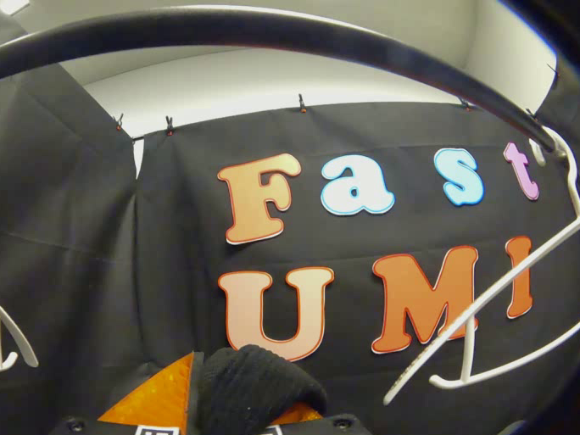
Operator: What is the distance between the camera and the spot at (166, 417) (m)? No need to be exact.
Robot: It's 0.06 metres away.
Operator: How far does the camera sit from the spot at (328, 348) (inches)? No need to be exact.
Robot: Somewhere near 26 inches.
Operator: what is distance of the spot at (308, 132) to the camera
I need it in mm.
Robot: 965 millimetres or so.
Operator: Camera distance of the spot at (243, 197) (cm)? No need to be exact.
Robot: 86 centimetres or so.
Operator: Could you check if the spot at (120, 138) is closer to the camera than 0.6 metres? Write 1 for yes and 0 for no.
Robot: 0
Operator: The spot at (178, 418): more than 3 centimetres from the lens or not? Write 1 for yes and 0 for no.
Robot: 1
